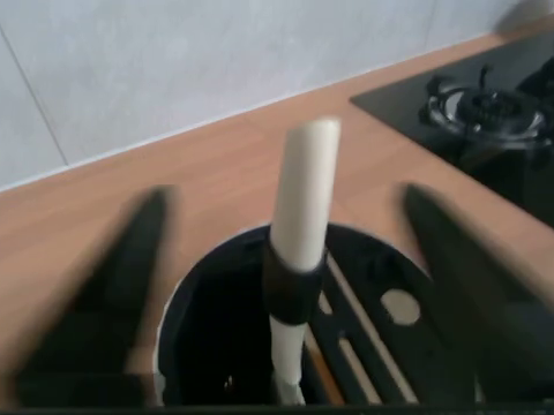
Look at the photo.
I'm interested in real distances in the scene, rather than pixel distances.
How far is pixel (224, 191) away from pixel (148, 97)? Approximately 19.8 cm
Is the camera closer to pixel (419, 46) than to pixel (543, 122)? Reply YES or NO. NO
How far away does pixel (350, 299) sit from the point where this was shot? Approximately 17.5 cm
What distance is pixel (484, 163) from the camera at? Approximately 55.6 cm
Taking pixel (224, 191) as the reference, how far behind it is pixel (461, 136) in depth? Approximately 9.3 cm
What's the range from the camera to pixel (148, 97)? Approximately 55.9 cm
